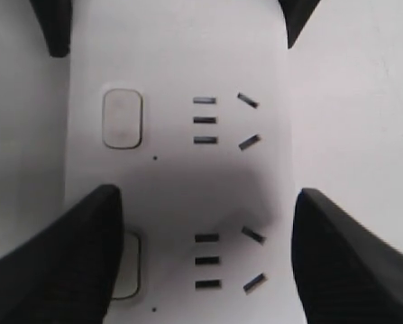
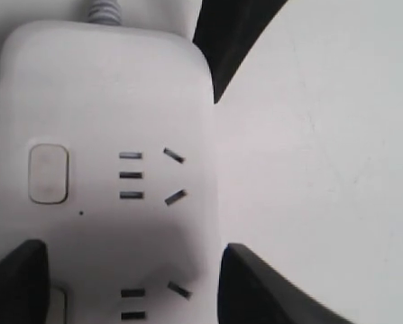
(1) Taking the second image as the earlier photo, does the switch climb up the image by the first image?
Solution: yes
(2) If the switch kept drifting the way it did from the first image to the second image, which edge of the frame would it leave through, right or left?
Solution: left
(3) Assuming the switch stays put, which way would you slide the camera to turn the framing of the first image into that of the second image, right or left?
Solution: right
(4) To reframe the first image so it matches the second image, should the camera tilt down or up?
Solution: up
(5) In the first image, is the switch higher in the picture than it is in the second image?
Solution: yes
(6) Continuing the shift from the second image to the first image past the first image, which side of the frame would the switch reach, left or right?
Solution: right
